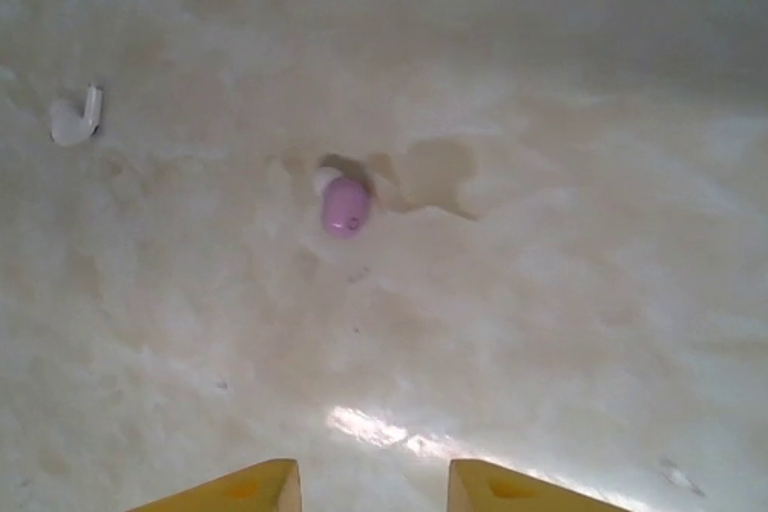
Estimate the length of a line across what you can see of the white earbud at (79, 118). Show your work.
True size: about 1.9 cm
Opposite edges: (72, 100), (87, 138)
Size in the image = sqrt((87 - 72)^2 + (138 - 100)^2) = 41 px
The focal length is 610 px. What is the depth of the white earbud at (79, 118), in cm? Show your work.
Depth = focal length * true size / size in the image = 610 * 1.9 / 41 = 28.3 cm
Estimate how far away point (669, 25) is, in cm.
17.5
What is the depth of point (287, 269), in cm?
24.1
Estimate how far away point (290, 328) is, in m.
0.245
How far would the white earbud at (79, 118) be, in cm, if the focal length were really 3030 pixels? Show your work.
Depth = focal length * true size / size in the image = 3030 * 1.9 / 41 = 140.4 cm
